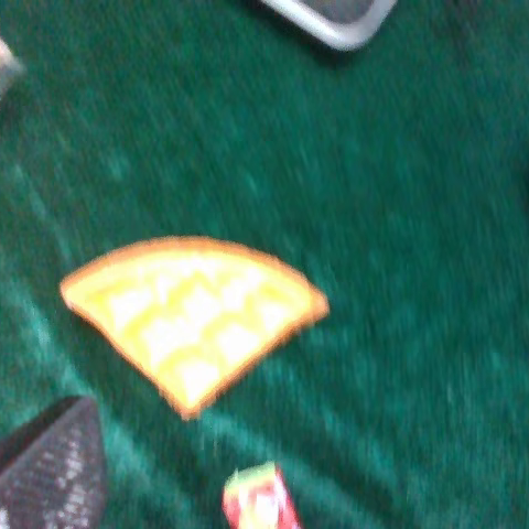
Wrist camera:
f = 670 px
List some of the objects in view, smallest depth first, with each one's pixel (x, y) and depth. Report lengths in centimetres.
waffle slice: [193, 315]; 30.1 cm
red and white object: [257, 497]; 32.8 cm

